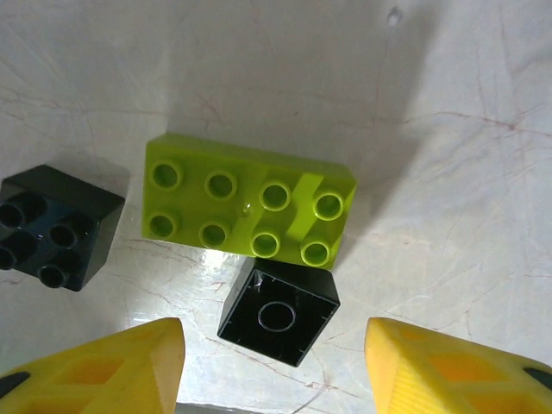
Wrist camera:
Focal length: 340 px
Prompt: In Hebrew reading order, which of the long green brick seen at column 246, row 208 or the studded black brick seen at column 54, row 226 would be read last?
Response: the studded black brick

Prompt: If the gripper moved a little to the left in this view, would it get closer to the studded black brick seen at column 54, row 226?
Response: yes

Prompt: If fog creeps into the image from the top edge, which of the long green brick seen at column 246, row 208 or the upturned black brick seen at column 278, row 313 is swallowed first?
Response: the long green brick

